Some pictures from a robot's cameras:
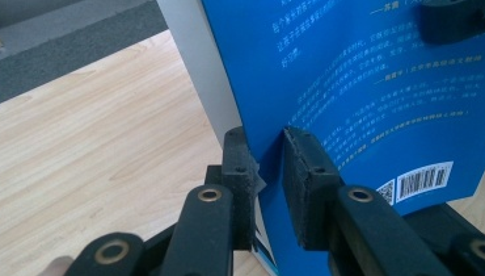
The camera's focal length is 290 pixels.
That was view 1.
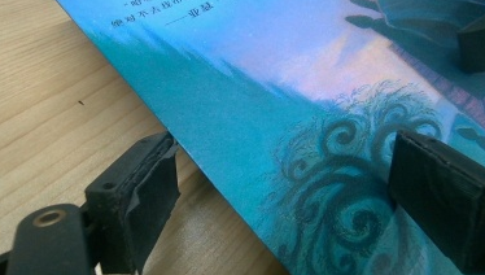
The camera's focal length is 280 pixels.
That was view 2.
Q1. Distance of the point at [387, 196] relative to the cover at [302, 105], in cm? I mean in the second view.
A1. The distance is about 4.1 centimetres.

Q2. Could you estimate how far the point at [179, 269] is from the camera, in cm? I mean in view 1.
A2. Depth: 5.1 centimetres.

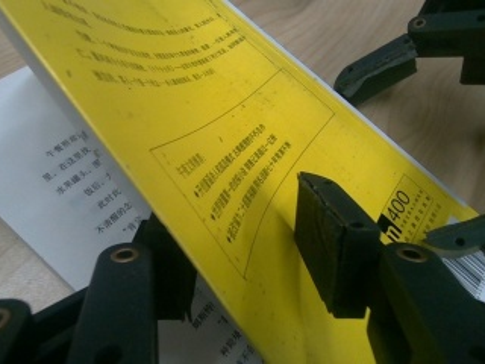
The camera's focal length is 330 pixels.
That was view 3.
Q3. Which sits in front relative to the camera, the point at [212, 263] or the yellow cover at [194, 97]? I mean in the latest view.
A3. Looks like the point at [212, 263].

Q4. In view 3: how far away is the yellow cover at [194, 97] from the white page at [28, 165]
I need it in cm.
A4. Around 7.2 centimetres.

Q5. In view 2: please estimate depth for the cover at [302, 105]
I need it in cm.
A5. 10.1 centimetres, roughly.

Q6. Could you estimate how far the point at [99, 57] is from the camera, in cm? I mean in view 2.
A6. Maybe 14.9 centimetres.

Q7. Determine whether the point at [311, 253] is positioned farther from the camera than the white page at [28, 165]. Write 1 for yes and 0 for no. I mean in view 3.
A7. 0

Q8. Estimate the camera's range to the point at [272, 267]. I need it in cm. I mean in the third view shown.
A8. I'd estimate 9.7 centimetres.

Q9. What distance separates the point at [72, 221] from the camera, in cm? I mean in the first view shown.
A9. 29.1 centimetres, roughly.

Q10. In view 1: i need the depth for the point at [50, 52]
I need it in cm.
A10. Around 120.7 centimetres.

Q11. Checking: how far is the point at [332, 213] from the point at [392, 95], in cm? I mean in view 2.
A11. About 5.7 centimetres, straight-line.

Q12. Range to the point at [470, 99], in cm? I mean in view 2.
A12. I'd say 11.7 centimetres.

